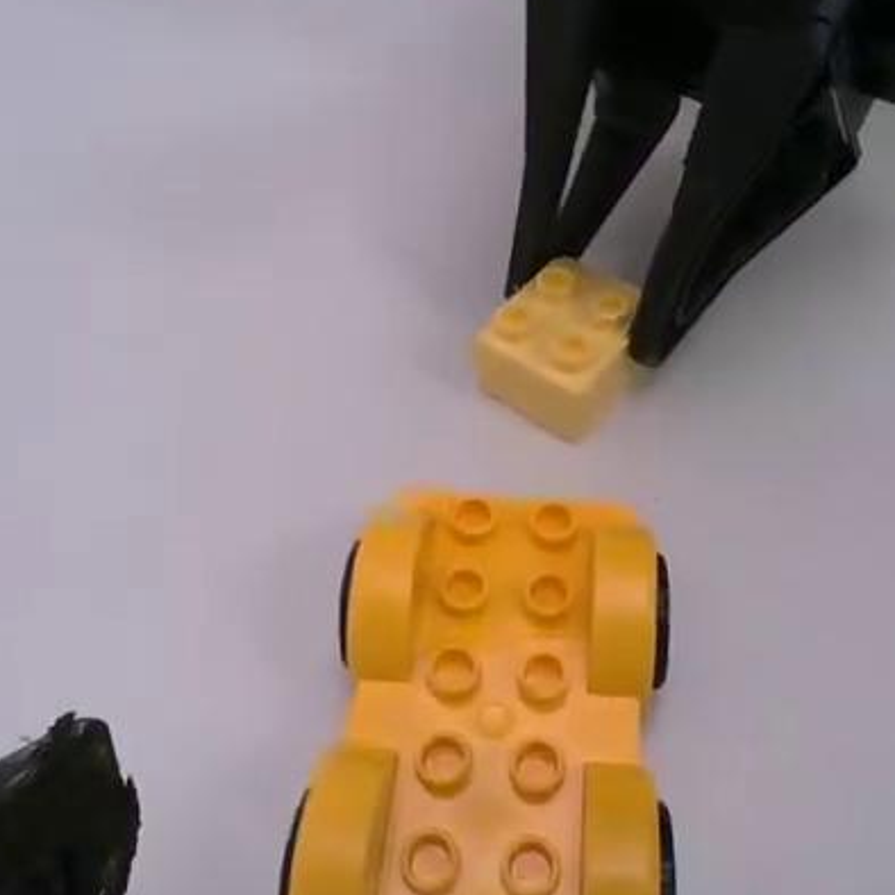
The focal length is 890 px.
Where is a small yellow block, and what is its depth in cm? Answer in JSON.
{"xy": [550, 353], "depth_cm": 20.6}
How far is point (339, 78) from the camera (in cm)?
31.0
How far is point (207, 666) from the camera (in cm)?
18.2
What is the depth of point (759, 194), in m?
0.220
